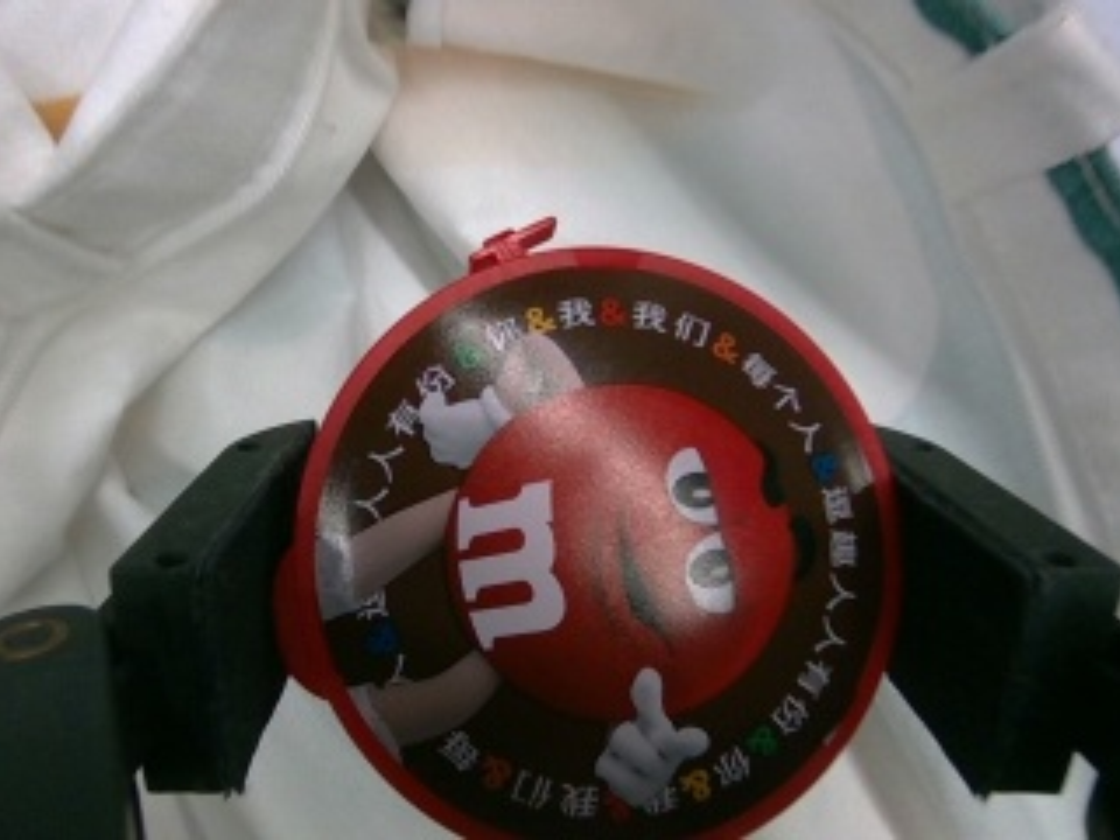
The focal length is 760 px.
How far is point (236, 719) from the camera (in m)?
0.07
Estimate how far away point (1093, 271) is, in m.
0.13
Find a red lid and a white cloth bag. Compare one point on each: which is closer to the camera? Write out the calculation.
Red lid: pixel (589, 586), depth ≈ 7.9 cm
White cloth bag: pixel (131, 288), depth ≈ 15.3 cm
Comparison: 7.9 < 15.3
Answer: red lid
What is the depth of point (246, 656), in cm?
7.4
